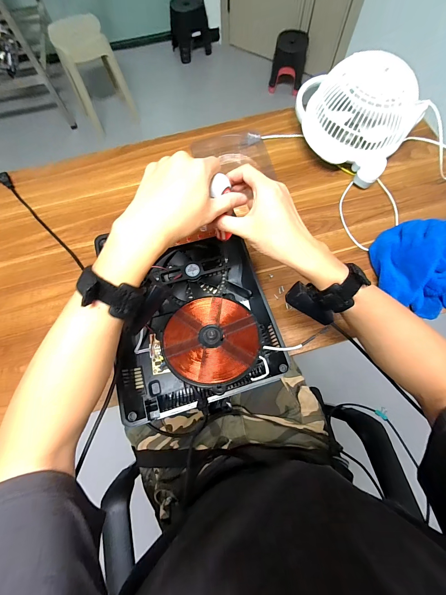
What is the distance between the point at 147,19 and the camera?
1.906 m

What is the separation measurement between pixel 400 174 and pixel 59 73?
80.34 inches

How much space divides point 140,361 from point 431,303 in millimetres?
538

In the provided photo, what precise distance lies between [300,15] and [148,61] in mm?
1085

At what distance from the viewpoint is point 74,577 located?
8.17 inches

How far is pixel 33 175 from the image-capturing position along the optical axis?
63.5cm

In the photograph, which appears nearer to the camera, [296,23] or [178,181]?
[178,181]

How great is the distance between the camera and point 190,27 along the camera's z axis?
74.94 inches

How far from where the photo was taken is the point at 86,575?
0.218m

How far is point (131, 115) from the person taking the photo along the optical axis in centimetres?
177.4

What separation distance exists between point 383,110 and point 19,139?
2.163 m

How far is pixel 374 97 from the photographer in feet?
1.676

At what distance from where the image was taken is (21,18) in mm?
1535

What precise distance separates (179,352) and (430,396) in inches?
12.70

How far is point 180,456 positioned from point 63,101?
2.112 meters

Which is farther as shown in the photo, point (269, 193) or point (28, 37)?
point (28, 37)

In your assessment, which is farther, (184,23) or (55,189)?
(184,23)

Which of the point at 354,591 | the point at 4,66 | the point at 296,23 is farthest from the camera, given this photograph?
the point at 296,23

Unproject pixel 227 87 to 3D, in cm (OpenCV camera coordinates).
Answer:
(3.6, -175.4, 220.0)

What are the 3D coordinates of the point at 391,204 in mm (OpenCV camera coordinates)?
(373, -205, 582)

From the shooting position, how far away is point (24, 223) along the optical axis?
0.587 m

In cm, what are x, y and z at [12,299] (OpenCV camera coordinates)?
(-42.7, 0.4, 53.2)

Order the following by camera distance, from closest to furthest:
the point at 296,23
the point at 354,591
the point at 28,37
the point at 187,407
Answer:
the point at 354,591
the point at 187,407
the point at 28,37
the point at 296,23
